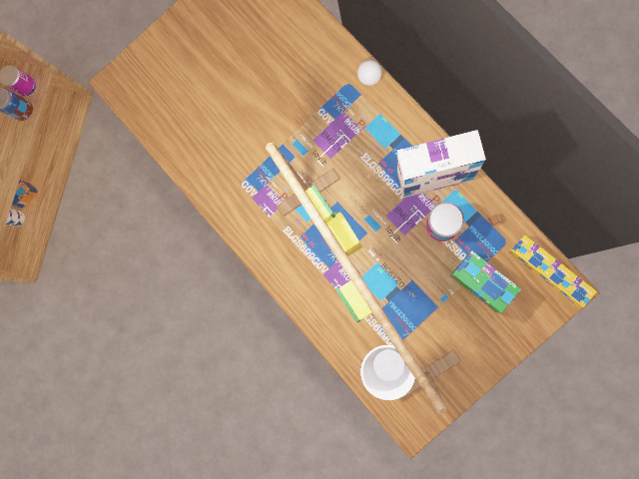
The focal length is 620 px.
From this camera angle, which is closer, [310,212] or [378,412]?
[310,212]

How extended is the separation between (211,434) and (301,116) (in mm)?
1348

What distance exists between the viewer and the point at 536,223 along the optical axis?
7.192 feet

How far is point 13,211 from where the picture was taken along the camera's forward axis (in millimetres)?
2382

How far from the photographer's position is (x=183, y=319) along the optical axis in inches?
92.35

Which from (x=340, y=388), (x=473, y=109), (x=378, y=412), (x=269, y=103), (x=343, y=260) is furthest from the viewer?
(x=340, y=388)

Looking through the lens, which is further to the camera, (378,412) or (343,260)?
(378,412)

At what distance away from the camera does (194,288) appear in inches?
92.60

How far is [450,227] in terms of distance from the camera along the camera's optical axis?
4.253 ft

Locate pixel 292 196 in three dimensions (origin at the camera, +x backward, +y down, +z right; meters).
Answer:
(-1.445, -0.101, -0.064)

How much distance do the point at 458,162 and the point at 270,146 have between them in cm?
39.7

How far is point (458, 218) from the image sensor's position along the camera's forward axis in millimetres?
1296

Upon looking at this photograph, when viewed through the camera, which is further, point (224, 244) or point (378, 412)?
point (224, 244)

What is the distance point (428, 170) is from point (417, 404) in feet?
1.741

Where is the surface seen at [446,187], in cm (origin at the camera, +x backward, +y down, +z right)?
(-141.4, -11.9, 29.0)

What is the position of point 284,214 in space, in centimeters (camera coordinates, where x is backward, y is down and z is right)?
(-144.3, -5.9, -8.2)

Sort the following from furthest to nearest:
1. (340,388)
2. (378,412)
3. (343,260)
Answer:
(340,388)
(378,412)
(343,260)

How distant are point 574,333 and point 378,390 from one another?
4.646 ft

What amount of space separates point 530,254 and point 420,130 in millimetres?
375

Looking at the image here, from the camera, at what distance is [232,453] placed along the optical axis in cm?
227.4

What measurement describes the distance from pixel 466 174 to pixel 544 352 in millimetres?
1127

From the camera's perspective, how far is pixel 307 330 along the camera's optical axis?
142.5 centimetres

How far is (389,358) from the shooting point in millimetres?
1080
